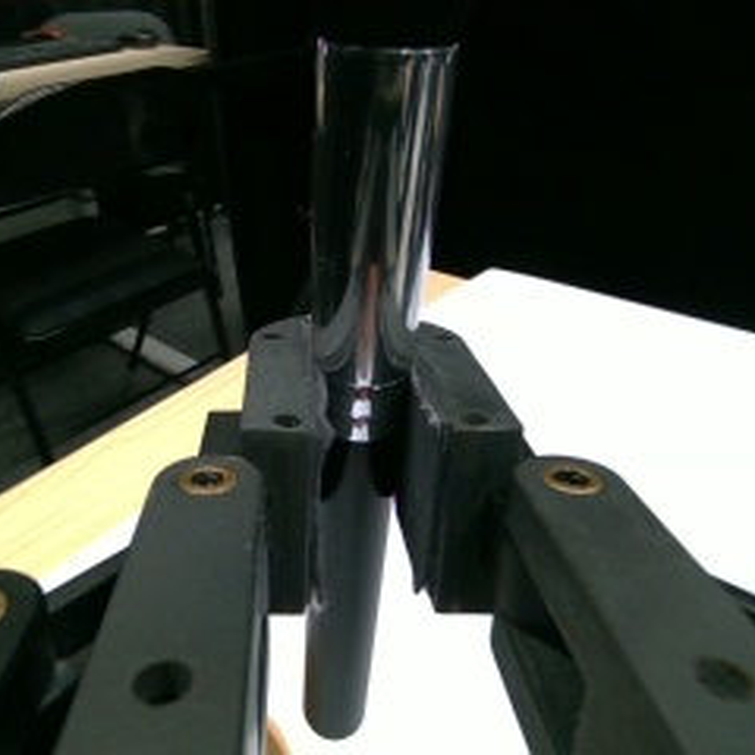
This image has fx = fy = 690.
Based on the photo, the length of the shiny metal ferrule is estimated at 2in.
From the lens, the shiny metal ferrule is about 3in away.
